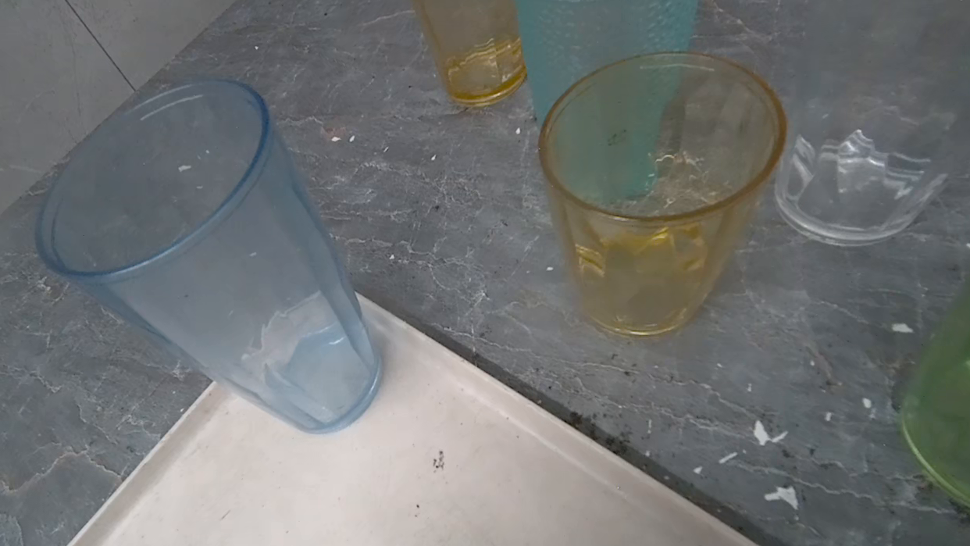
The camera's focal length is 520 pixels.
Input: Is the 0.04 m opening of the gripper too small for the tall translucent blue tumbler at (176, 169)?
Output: Yes
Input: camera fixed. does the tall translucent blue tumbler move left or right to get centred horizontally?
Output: right
